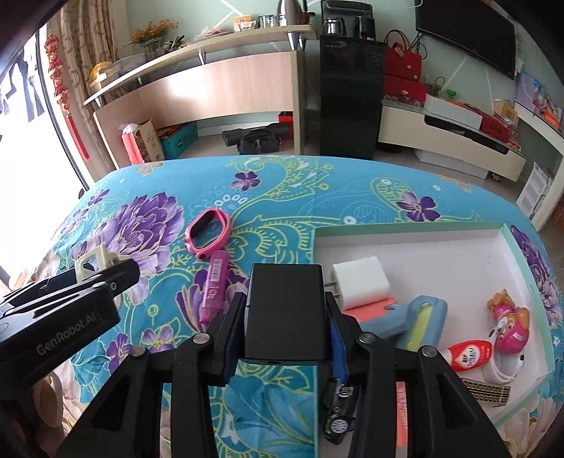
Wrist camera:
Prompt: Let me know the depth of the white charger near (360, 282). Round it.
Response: around 17 cm

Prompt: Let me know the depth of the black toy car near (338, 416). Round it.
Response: around 10 cm

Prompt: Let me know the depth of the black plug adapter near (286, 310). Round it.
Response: around 10 cm

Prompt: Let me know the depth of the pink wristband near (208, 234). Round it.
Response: around 25 cm

